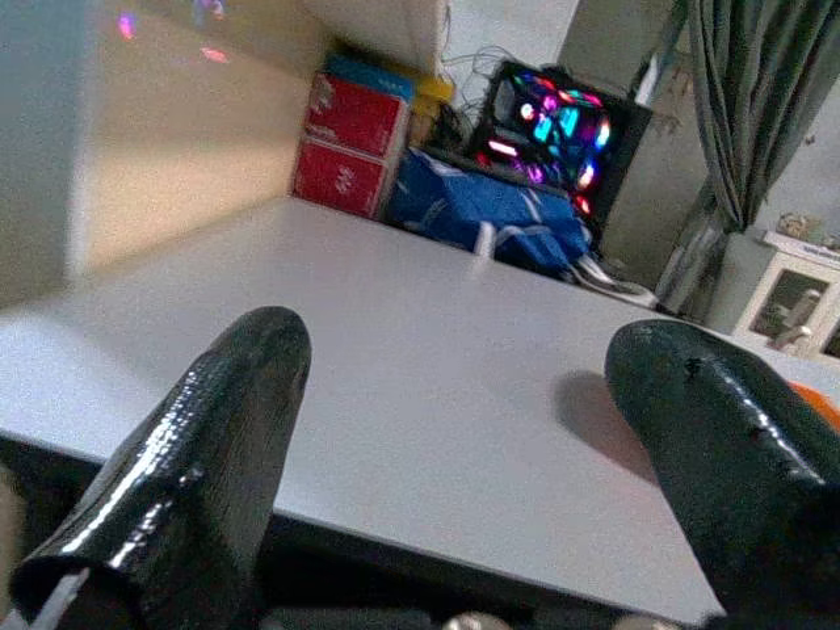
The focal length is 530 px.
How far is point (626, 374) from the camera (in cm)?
9.8
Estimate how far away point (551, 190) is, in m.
1.19
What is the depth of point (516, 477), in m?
0.31
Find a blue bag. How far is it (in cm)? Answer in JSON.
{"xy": [494, 217], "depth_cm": 88.2}
